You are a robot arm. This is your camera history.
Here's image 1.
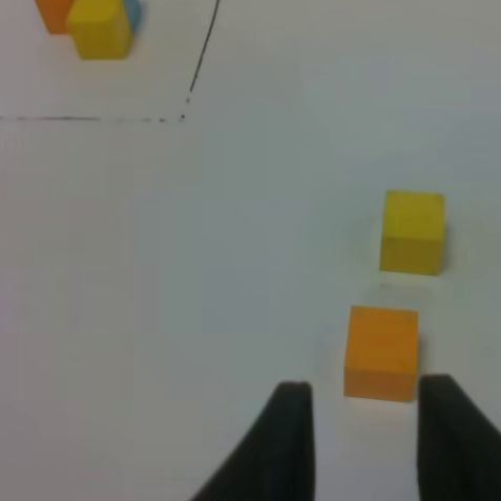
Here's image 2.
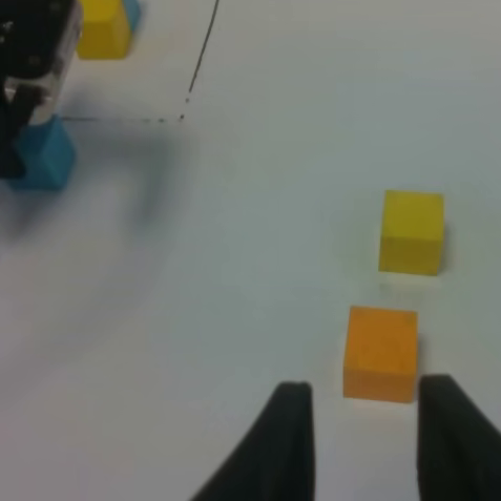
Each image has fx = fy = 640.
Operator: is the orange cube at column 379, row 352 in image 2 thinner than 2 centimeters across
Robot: no
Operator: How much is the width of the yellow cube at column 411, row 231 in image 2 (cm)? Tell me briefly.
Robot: Looks like 4.0 centimeters.
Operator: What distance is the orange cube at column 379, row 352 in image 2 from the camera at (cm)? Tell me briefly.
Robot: Looks like 36.3 centimeters.
